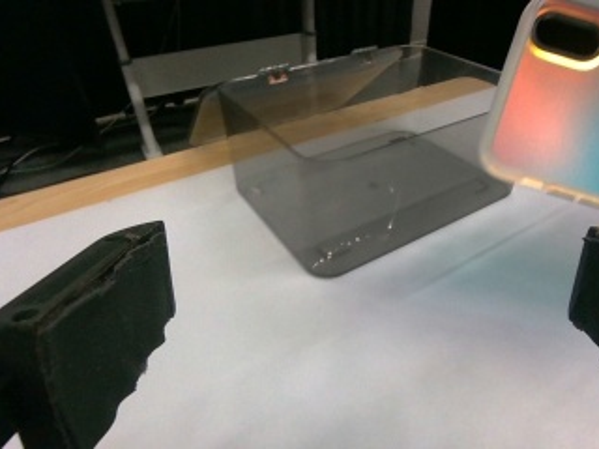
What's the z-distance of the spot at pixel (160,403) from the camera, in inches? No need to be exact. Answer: The spot at pixel (160,403) sits 9 in from the camera.
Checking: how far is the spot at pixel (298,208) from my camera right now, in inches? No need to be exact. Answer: The distance from the camera to the spot at pixel (298,208) is 11 in.
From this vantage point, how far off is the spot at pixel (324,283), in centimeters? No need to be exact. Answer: The camera is separated from the spot at pixel (324,283) by 29 cm.
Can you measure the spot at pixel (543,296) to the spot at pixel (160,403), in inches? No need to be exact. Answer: Straight-line distance, the spot at pixel (543,296) to the spot at pixel (160,403): 10 in.
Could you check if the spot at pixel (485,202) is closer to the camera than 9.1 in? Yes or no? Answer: no
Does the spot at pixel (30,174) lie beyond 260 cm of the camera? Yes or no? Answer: no
